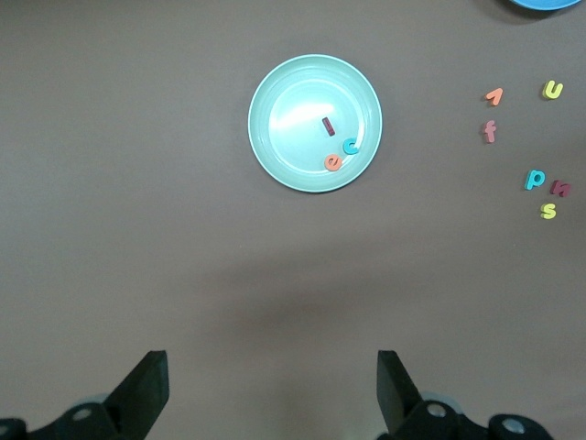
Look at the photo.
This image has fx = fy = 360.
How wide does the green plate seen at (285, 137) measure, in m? about 0.198 m
